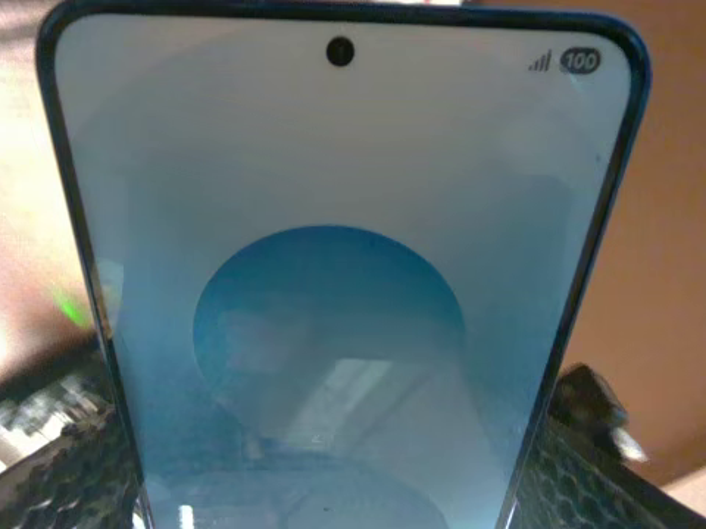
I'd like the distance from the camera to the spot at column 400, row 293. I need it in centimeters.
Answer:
Approx. 7.5 cm.
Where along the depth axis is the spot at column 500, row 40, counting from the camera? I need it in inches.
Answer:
Approx. 2.4 in.
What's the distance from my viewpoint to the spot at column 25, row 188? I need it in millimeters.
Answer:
Approx. 254 mm.
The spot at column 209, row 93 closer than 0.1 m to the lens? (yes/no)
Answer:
Yes.
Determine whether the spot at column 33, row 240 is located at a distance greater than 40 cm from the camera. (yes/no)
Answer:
No.
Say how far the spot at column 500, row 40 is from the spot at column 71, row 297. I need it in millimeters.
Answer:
Approx. 425 mm.
